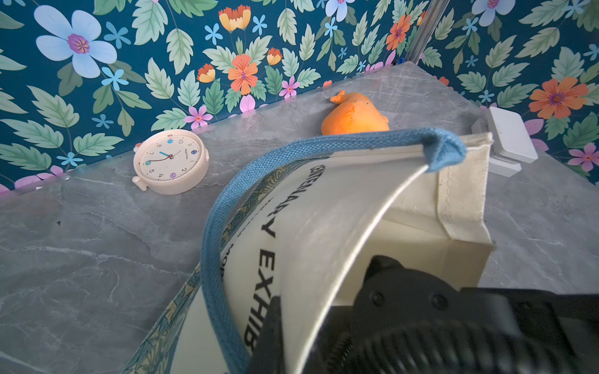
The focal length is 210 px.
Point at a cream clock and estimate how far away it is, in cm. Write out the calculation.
Pixel: (170, 160)
Edges: (168, 194), (174, 130)
Span in pixels = √((174 - 168)² + (194 - 130)²) = 64 px
True span ≈ 12.7 cm
Distance from the camera = focal length · true span / span in pixels = 210 · 12.7 / 64 = 41.7 cm
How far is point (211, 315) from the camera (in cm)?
11.7
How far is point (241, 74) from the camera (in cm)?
46.6
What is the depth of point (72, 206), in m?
0.370
